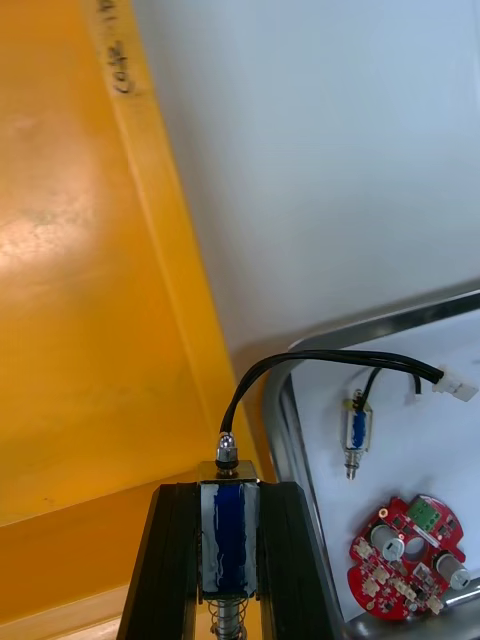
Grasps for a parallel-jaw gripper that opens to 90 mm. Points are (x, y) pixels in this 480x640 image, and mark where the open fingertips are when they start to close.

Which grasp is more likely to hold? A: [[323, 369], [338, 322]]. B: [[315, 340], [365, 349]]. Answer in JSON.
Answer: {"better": "A", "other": "too_narrow"}

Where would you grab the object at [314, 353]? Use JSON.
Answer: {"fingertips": [[333, 370], [348, 319]]}

